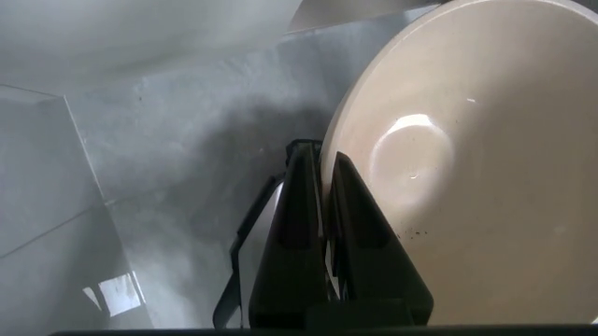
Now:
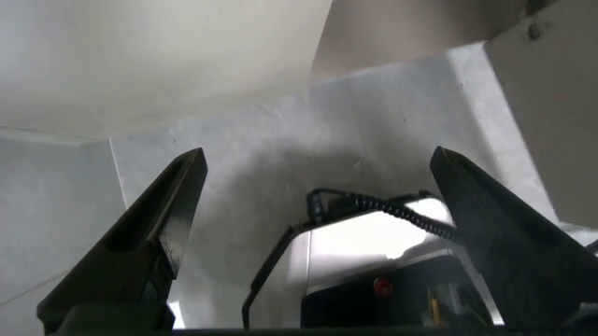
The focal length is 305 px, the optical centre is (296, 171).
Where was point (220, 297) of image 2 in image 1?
[197, 253]
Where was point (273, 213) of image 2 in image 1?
[246, 169]
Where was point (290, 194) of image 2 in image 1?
[261, 150]
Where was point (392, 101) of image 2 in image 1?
[356, 59]
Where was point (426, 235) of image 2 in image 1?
hidden
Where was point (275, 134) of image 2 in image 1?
[245, 91]
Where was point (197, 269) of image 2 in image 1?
[173, 228]
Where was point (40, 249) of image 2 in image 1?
[18, 211]
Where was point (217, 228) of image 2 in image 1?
[191, 186]
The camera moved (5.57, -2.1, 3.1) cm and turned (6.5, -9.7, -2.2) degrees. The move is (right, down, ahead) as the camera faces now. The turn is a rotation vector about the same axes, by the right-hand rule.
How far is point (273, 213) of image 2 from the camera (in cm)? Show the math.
Same point in image 1: (246, 169)
Lens distortion: small
Corrected for the turn = (246, 169) rotated by (-6.5, 9.7, 2.2) degrees = (297, 203)
Shift in x = 297 − 273 = 24 px
Pixels from centre = 297 − 296 = 1 px
Depth = (focal length × move right − pixels from centre × move ahead) ÷ shift = (305 × 5.57 − 1 × 3.1) ÷ 24 = (1698.85 − 3.1) ÷ 24 = 1695.75 ÷ 24 = 70.7 cm
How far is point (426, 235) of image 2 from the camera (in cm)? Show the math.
Same point in image 1: hidden, so can't triangulate
Depth by eye ≈ 46.7 cm
